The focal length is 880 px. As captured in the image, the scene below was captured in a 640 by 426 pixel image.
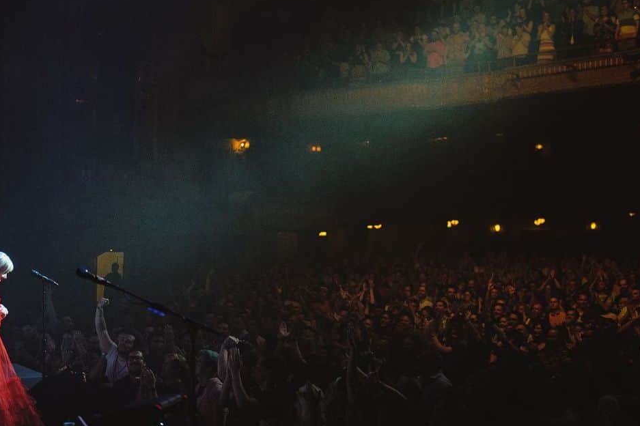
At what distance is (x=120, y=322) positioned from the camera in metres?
11.9

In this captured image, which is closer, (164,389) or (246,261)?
(164,389)

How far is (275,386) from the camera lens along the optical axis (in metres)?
7.58

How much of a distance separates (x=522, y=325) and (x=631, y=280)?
427 centimetres

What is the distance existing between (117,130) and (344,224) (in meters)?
7.28

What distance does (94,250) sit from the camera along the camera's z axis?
1502 centimetres

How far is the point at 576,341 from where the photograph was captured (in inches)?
367

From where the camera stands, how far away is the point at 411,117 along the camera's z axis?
712 inches

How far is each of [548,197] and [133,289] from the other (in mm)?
9022

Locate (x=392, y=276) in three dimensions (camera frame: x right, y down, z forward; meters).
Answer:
(1.24, 1.08, 15.05)

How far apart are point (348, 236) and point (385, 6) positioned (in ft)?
21.4

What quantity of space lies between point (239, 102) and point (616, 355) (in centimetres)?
1209

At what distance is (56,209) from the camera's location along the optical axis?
46.9 ft

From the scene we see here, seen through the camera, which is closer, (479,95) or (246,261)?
(479,95)

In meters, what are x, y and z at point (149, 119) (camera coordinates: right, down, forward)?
(-3.23, -1.78, 16.55)

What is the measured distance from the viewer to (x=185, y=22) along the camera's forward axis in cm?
1775

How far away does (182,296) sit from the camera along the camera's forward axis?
14814mm

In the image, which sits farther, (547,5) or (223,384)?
(547,5)

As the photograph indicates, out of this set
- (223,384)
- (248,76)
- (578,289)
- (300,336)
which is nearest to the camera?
(223,384)

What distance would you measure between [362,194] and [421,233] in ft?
9.83

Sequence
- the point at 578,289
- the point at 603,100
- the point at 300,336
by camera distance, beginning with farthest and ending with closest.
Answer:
the point at 603,100 → the point at 578,289 → the point at 300,336

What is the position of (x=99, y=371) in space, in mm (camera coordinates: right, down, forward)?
(-2153, 1550, 8519)

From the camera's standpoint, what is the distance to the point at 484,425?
608cm
